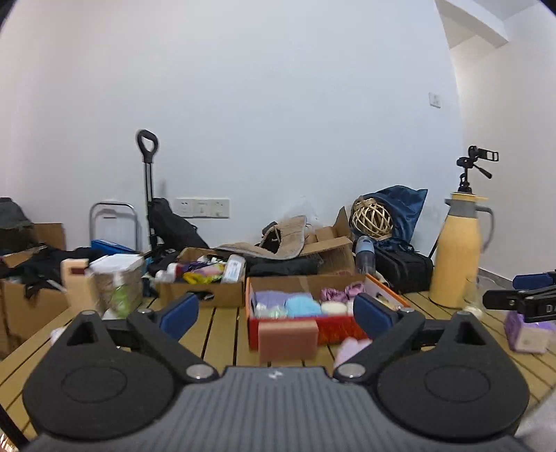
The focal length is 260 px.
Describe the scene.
A wooden table stands against a white wall, with cluttered boxes and bags along its far side and a tan block near the middle. Black gripper fingers reach in from the bottom of the view. Blurry reflections of the room show at both sides.
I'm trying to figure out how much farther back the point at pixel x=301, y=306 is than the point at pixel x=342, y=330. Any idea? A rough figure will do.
10 centimeters.
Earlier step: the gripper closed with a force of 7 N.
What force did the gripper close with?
The gripper closed with a force of 7 N.
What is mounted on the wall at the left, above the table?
A white outlet strip
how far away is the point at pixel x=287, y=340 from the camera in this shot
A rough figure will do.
40 centimeters.
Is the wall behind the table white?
Yes, it's white.
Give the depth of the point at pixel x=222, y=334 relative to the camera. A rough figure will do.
49 centimeters.
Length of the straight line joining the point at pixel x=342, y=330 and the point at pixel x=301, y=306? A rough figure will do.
12 centimeters.
